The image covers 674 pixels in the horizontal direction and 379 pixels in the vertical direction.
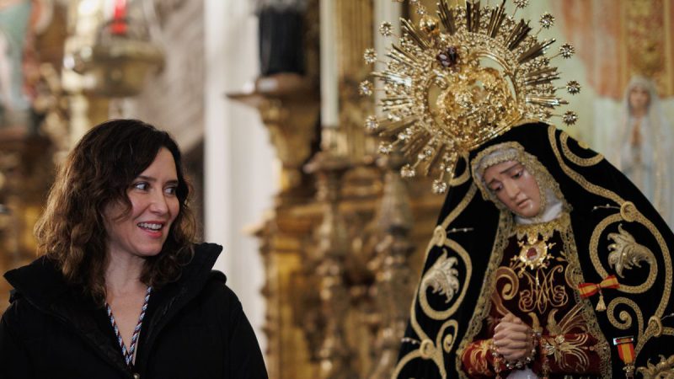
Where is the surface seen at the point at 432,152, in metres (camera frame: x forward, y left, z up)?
(5.00, -0.35, 0.14)

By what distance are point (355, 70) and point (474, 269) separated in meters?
3.52

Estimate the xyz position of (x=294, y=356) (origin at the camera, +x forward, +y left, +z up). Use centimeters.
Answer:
(885, 28, -108)

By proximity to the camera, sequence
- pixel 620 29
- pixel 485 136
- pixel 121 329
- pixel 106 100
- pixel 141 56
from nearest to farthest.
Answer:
pixel 121 329, pixel 485 136, pixel 620 29, pixel 141 56, pixel 106 100

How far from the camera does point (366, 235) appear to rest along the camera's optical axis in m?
7.82

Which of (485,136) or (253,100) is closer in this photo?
(485,136)

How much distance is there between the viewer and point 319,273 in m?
7.74

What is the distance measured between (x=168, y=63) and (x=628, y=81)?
25.5 ft

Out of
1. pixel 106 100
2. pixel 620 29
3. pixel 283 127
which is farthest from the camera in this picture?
pixel 106 100

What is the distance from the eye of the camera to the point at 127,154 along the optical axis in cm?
387

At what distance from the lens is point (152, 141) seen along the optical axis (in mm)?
3910

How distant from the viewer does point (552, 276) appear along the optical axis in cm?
463

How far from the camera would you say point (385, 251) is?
700 centimetres

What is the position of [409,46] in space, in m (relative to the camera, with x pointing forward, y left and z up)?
(4.94, -0.26, 0.52)

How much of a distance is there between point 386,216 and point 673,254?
2682mm

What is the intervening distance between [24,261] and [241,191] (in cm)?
434

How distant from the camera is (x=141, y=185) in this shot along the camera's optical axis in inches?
153

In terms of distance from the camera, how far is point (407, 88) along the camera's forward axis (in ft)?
16.3

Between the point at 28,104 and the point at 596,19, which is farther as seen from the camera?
the point at 28,104

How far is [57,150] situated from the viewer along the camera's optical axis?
548 inches

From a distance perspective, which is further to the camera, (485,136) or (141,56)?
(141,56)

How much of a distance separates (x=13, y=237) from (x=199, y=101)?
8.10 feet

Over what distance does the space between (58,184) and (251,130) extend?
19.9ft
